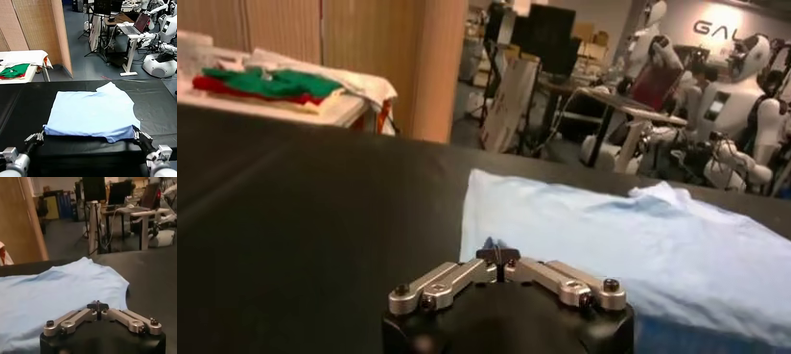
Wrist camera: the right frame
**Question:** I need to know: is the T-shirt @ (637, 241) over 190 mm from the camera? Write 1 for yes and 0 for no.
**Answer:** 1

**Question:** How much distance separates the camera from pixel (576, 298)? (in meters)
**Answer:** 0.156 m

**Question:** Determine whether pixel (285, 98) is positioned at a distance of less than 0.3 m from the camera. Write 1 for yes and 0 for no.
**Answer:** 0

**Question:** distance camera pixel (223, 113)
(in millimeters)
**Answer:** 562 mm

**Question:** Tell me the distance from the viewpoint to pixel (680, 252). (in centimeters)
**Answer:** 43.9 cm

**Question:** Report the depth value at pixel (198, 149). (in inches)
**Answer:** 17.2 in

